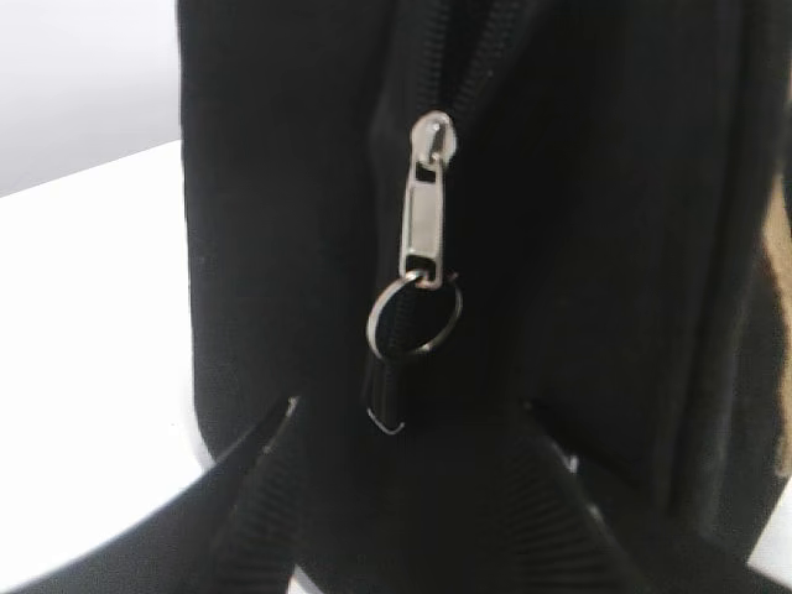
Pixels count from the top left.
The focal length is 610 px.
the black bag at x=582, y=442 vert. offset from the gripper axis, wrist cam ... 1.3 centimetres up
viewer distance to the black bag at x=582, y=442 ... 9.9 centimetres
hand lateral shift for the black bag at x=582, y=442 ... 2.8 centimetres right
